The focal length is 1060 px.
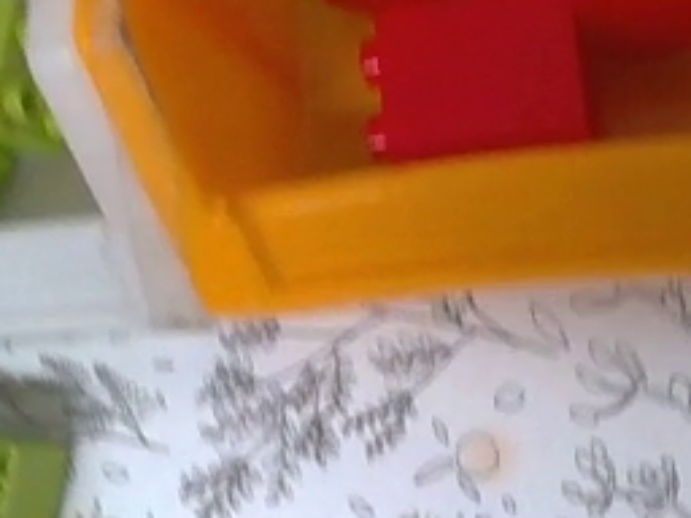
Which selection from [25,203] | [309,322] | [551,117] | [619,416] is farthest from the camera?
[25,203]

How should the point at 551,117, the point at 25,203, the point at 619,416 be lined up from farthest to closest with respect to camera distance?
the point at 25,203 > the point at 619,416 > the point at 551,117

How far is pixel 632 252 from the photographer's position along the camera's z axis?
18.5cm

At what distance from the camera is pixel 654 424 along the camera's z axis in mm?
209

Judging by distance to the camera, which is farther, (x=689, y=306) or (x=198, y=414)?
(x=198, y=414)

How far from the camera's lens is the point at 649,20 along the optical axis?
19.8 centimetres

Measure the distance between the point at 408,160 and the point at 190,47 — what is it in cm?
4.5

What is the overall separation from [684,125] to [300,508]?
116mm

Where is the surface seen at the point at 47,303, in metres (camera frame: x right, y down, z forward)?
(-0.062, 0.009, 0.224)

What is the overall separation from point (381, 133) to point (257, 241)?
0.031 m

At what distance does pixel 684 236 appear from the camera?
18.1 centimetres

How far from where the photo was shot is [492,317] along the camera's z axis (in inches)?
8.84

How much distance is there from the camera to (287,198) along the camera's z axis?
0.193 m

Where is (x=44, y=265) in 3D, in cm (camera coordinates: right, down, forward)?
(-6.1, 0.1, 21.8)

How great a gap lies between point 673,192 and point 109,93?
0.097 metres

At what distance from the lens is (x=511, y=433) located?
0.719 ft

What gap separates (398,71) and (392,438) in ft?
0.259

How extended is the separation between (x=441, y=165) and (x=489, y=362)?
0.055m

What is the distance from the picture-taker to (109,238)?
0.207 meters

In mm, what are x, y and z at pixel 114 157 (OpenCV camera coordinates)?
(-41, -18, 190)

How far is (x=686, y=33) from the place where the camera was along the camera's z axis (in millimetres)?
204

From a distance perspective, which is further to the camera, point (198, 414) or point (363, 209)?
point (198, 414)

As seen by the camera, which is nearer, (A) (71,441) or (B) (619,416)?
(B) (619,416)
